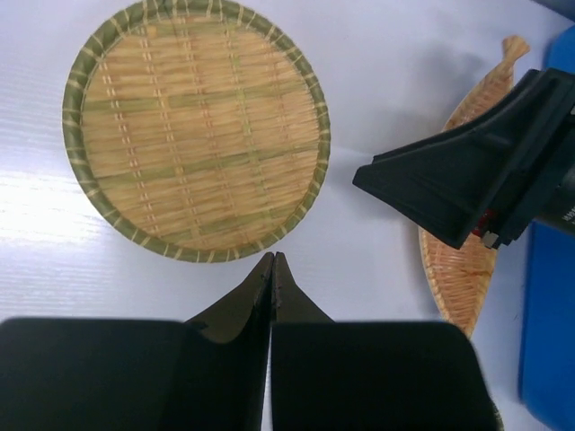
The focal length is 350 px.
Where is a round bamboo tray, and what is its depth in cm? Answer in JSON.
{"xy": [196, 120], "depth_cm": 24.4}
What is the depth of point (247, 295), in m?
0.10
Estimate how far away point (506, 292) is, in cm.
40.0
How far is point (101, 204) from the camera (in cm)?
21.3
